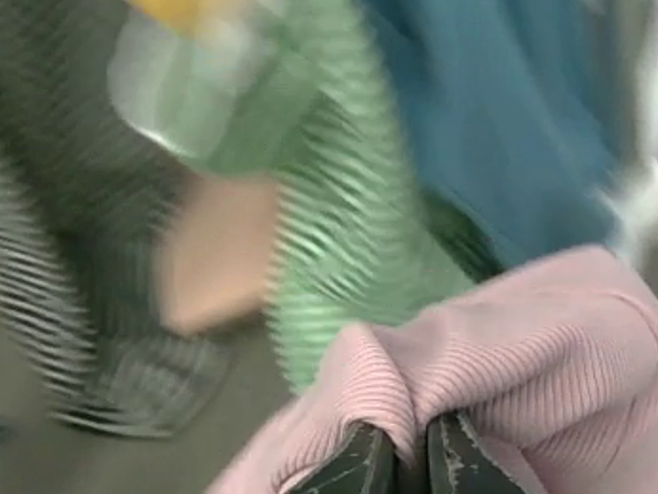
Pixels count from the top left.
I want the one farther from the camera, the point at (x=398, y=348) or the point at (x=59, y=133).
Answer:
The point at (x=59, y=133).
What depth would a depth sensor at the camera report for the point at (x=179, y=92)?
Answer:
0.303 m.
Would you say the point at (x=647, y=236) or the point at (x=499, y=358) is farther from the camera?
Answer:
The point at (x=647, y=236).
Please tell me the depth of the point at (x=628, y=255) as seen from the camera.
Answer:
0.476 m.
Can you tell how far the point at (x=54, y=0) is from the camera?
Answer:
0.512 m.
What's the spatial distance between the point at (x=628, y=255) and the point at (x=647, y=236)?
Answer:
0.029 m.
